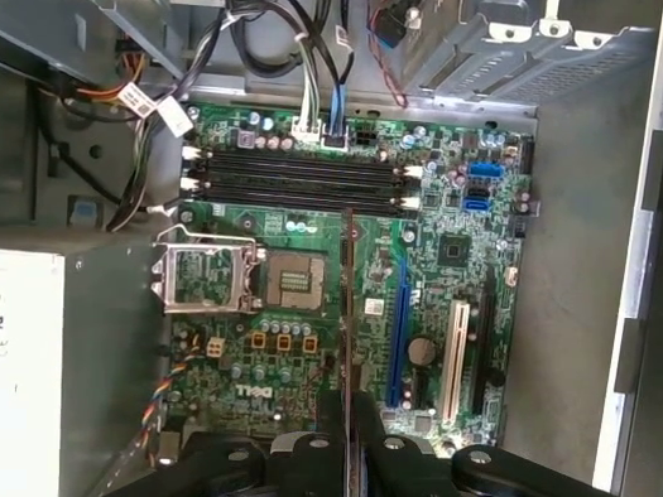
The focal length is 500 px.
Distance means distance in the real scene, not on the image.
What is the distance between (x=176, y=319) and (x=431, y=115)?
0.762 ft

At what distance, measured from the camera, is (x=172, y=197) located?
354mm

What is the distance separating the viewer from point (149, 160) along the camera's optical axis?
35.1 centimetres

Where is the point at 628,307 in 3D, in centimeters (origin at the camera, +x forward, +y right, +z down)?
(20.9, 12.2, 2.4)

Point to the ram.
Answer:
(349, 297)

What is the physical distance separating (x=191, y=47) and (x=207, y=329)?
0.198 metres

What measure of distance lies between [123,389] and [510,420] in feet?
0.872

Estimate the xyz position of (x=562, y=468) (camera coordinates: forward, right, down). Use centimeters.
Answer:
(29.1, 13.4, 12.8)

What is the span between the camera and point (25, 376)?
0.699 feet

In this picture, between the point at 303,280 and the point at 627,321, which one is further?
the point at 303,280

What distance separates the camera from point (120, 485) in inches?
11.56

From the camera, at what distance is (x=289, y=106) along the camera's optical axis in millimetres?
351

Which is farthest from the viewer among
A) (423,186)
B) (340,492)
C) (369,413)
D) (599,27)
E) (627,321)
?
(423,186)

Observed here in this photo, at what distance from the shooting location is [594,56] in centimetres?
23.5

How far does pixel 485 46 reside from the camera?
23.0 cm

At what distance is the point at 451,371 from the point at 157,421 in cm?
21.2

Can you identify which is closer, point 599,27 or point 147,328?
point 599,27

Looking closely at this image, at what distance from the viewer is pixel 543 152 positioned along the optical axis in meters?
0.344
